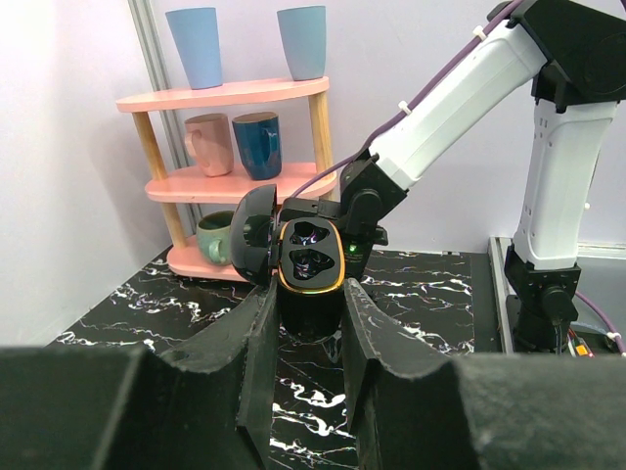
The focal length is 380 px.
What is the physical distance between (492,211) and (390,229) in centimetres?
21.8

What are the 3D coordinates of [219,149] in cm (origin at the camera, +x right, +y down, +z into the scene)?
(-18.5, -17.4, 74.2)

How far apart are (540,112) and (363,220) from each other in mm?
221

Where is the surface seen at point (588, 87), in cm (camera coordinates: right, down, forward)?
(24.9, -13.7, 34.3)

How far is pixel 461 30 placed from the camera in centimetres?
66.5

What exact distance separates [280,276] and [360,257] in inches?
13.53

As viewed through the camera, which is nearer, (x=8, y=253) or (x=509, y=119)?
(x=8, y=253)

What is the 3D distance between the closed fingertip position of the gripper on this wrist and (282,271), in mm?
24

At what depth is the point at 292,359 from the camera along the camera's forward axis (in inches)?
22.71

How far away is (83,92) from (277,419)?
2.194 feet

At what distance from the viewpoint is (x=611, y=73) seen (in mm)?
335

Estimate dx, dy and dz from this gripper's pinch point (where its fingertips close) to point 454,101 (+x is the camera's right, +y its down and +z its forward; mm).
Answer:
(142, -156, 230)

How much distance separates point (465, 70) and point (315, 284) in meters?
0.336

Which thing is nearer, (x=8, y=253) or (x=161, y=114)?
(x=8, y=253)

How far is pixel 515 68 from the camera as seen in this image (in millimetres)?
357

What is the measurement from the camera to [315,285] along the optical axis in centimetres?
12.3

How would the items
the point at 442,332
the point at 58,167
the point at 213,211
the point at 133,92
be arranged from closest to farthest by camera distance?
the point at 442,332 < the point at 58,167 < the point at 133,92 < the point at 213,211

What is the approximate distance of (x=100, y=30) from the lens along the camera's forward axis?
28.65 inches

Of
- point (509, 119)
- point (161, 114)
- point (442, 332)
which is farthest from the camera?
point (161, 114)

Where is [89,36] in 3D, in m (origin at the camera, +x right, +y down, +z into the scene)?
(-0.421, -0.378, 0.706)

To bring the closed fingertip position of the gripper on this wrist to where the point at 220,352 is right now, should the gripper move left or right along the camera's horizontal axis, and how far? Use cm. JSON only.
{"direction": "left", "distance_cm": 1.7}

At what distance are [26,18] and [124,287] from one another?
0.501 m

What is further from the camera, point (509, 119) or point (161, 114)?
point (161, 114)

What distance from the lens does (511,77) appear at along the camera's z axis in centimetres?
36.2

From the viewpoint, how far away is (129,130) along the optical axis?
81.3 centimetres

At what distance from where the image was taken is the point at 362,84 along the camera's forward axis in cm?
74.9

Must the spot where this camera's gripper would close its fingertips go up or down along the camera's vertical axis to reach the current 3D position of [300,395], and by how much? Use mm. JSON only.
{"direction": "down", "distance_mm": 194}
